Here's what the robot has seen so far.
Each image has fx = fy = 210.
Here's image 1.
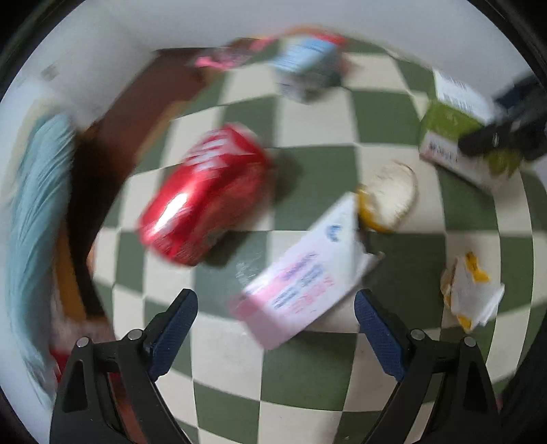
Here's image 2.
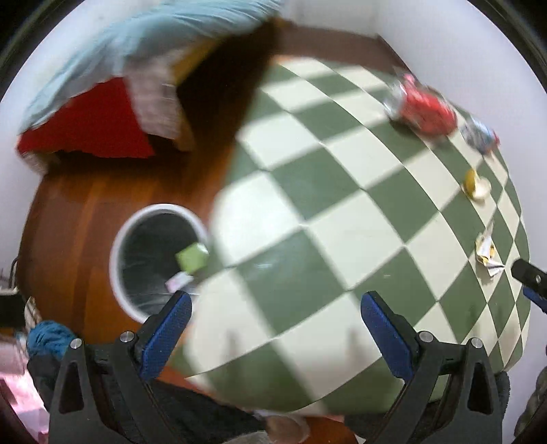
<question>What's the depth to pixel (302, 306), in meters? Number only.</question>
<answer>0.17</answer>
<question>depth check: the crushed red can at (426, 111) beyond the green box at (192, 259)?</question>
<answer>no</answer>
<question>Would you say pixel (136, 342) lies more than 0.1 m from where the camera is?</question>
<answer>no</answer>
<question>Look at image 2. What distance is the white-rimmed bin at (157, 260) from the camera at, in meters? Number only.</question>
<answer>0.48</answer>
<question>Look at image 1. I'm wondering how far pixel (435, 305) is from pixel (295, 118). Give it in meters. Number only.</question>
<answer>0.23</answer>
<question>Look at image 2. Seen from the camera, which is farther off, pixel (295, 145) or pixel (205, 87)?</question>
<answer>pixel (205, 87)</answer>
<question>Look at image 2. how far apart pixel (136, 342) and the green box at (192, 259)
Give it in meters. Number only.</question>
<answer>0.41</answer>
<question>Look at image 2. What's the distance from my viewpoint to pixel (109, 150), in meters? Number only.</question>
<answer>0.65</answer>
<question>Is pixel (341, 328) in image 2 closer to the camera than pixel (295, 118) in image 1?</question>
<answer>yes</answer>
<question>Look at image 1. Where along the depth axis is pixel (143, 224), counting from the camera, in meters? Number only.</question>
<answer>0.14</answer>
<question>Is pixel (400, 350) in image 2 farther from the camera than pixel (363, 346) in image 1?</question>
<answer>no</answer>
